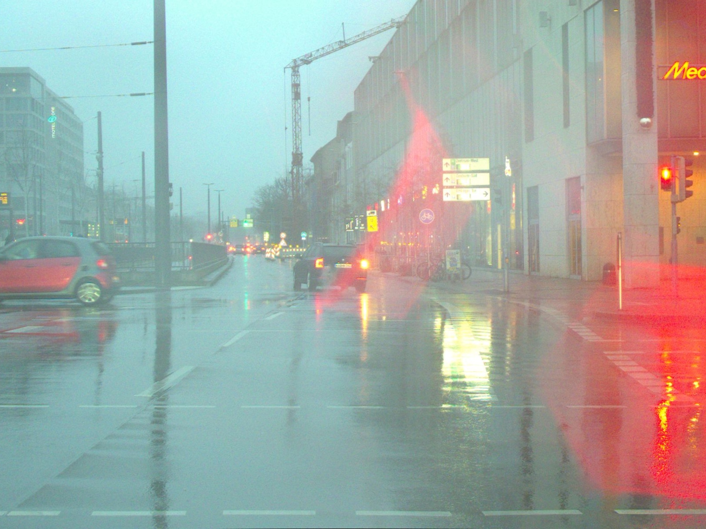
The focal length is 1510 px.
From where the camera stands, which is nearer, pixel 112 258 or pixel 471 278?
pixel 112 258

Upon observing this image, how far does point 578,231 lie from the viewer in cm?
5449

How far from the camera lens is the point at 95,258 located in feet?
108

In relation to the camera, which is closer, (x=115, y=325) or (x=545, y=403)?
(x=115, y=325)

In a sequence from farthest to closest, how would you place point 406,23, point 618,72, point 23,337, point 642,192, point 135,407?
1. point 406,23
2. point 618,72
3. point 642,192
4. point 23,337
5. point 135,407

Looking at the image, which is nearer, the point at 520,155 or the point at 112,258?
the point at 112,258

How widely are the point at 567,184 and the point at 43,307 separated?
91.1 feet

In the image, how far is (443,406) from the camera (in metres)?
56.7

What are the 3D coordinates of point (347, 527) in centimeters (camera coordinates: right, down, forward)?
(-3, 135, 781)

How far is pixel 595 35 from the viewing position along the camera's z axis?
183 feet

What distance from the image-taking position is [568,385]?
56212 mm

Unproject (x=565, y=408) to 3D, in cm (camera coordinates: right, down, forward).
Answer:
(790, 533, 5623)

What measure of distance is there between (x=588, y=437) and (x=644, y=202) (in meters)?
10.7

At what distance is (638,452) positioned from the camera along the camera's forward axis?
149 ft

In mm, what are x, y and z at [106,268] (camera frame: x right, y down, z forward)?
(-5395, 77, 33011)

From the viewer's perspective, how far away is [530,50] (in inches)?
2209

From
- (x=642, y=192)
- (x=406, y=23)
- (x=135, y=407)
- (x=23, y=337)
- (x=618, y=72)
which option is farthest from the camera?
(x=406, y=23)

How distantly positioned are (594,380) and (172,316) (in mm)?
26569

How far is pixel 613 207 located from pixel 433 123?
349 inches

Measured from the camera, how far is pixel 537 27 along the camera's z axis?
61555 mm

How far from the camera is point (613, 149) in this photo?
50913 millimetres

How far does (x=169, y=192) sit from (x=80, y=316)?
7130 millimetres

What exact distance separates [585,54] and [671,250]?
13018 mm
